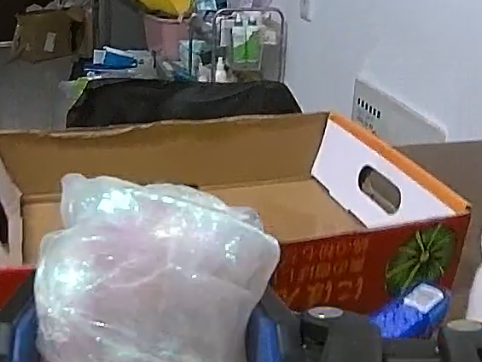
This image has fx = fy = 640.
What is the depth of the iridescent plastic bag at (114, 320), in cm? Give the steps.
True size ≈ 3.9 cm
Opposite edges: (38, 310), (244, 337)
Size in the image = √((244 - 38)² + (337 - 310)²) = 208 px
Depth = focal length × true size / size in the image = 640 × 3.9 / 208 = 12.0 cm
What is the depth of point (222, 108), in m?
1.318
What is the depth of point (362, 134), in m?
0.540
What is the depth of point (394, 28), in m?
1.415
